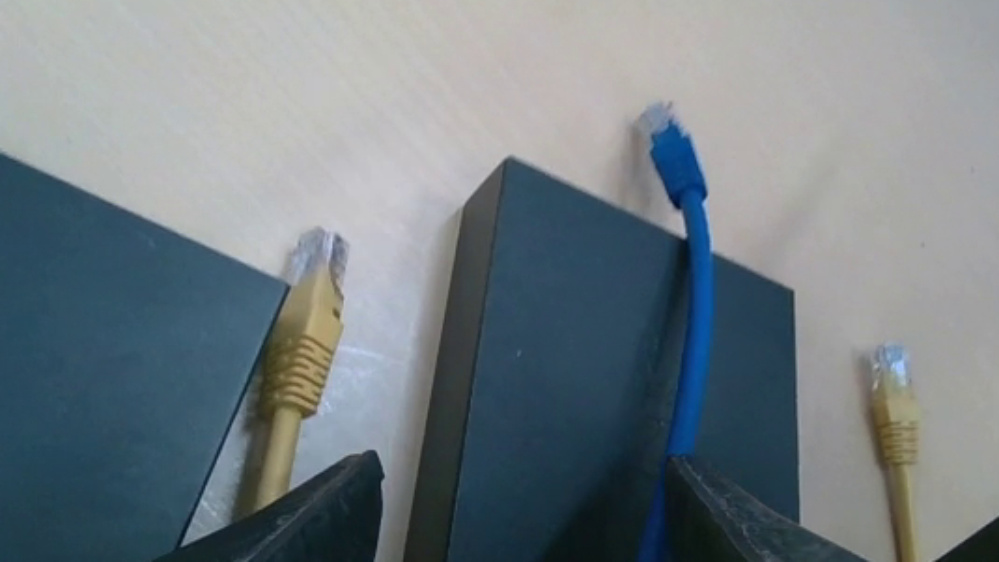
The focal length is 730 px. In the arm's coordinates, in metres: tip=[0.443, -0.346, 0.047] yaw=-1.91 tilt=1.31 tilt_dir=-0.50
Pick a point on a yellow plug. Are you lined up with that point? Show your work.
Yellow plug: at (895, 407)
Where the gripper would land if lowered vertically: (521, 465)
Offset right in the picture ≈ 0.156 m
Offset up in the picture ≈ 0.045 m
Picture right, in the arm's axes = (cos(yaw), sin(yaw)) = (cos(-1.91), sin(-1.91)) = (-0.333, -0.943)
Picture up, in the arm's axes = (-sin(yaw), cos(yaw)) = (0.943, -0.333)
Move = offset right × picture right + offset up × picture up = 0.156 × (-0.333, -0.943) + 0.045 × (0.943, -0.333) = (-0.010, -0.162) m
Target = tip + move = (0.443, -0.346) + (-0.010, -0.162) = (0.433, -0.508) m
Length of the move = √((-0.010)² + (-0.162)²) = 0.162 m
Lined up (within 0.02 m)? 0.162 ≥ 0.02, so no
